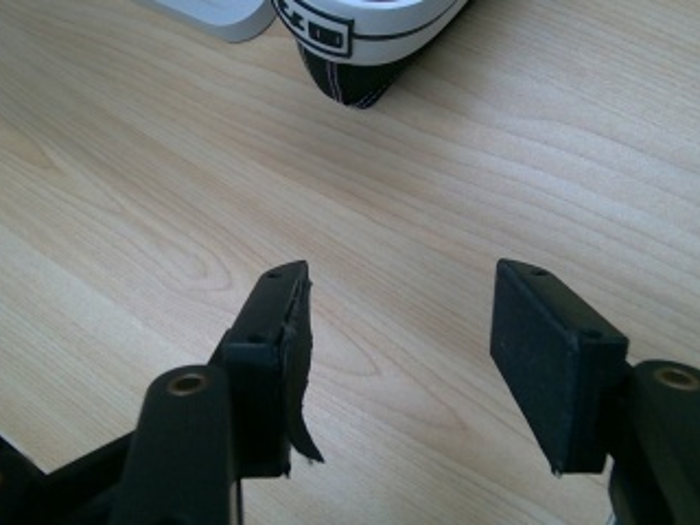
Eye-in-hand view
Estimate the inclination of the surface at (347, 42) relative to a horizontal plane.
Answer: 88 degrees.
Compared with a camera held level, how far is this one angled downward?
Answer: 75 degrees.
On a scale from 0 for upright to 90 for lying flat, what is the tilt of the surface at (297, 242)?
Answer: 90 degrees.
